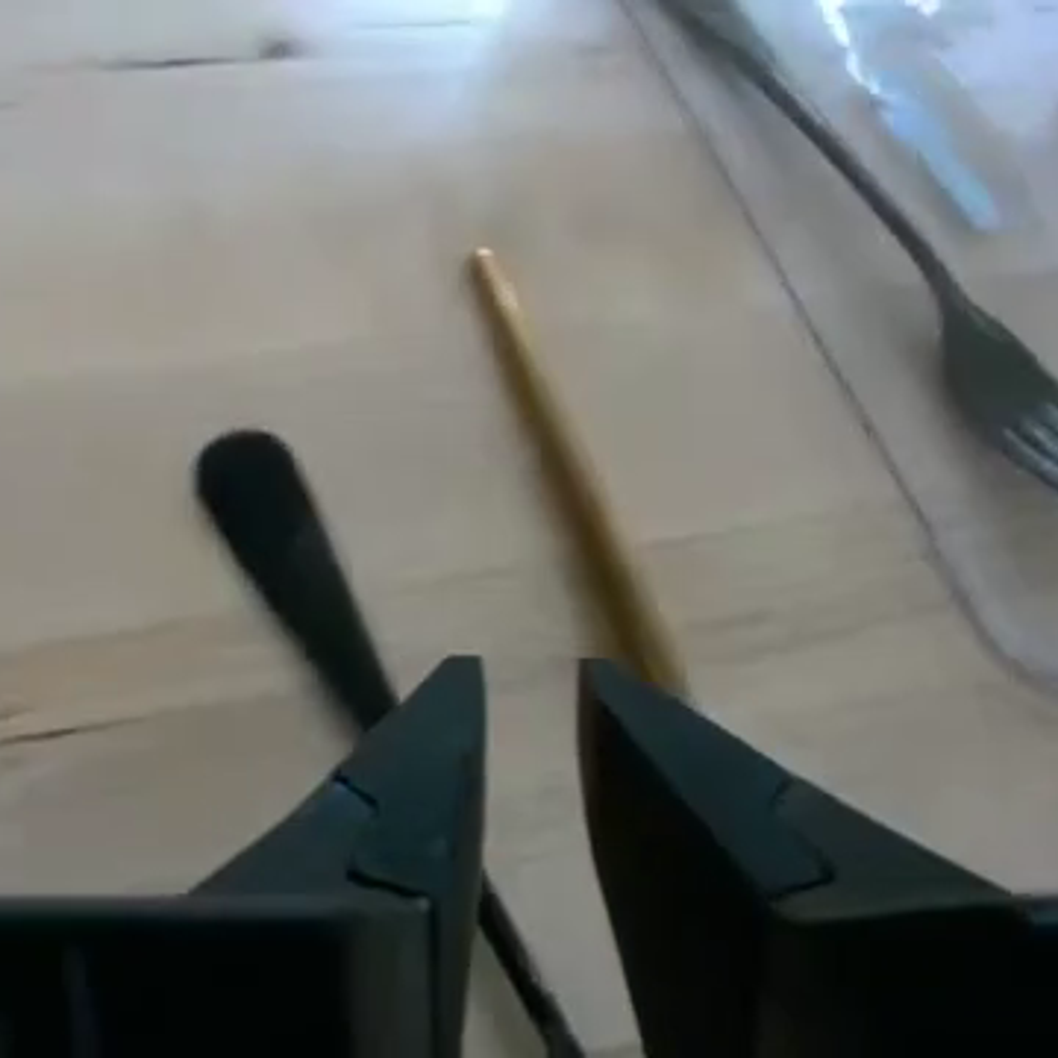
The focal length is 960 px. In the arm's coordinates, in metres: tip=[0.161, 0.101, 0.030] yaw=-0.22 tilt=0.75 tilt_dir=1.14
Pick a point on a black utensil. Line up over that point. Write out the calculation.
Black utensil: at (295, 559)
Spot straight below the gripper: (461, 764)
Offset right in the picture ≈ -0.028 m
Offset up in the picture ≈ 0.034 m
Picture right, in the arm's axes = (cos(yaw), sin(yaw)) = (cos(-0.22), sin(-0.22)) = (0.976, -0.218)
Picture up, in the arm's axes = (-sin(yaw), cos(yaw)) = (0.218, 0.976)
Move = offset right × picture right + offset up × picture up = -0.028 × (0.976, -0.218) + 0.034 × (0.218, 0.976) = (-0.020, 0.039) m
Goal = tip + move = (0.161, 0.101) + (-0.020, 0.039) = (0.141, 0.140) m
Length of the move = √((-0.020)² + 0.039²) = 0.044 m
Lined up before the move (within 0.02 m)? 0.044 ≥ 0.02, so no
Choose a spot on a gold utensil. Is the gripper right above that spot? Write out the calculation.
Gold utensil: at (571, 501)
Spot straight below the gripper: (461, 764)
Offset right in the picture ≈ 0.020 m
Offset up in the picture ≈ 0.048 m
Picture right, in the arm's axes = (cos(yaw), sin(yaw)) = (cos(-0.22), sin(-0.22)) = (0.976, -0.218)
Picture up, in the arm's axes = (-sin(yaw), cos(yaw)) = (0.218, 0.976)
Move = offset right × picture right + offset up × picture up = 0.020 × (0.976, -0.218) + 0.048 × (0.218, 0.976) = (0.030, 0.042) m
Goal = tip + move = (0.161, 0.101) + (0.030, 0.042) = (0.191, 0.143) m
Length of the move = √(0.030² + 0.042²) = 0.052 m
Lined up (within 0.02 m)? 0.052 ≥ 0.02, so no
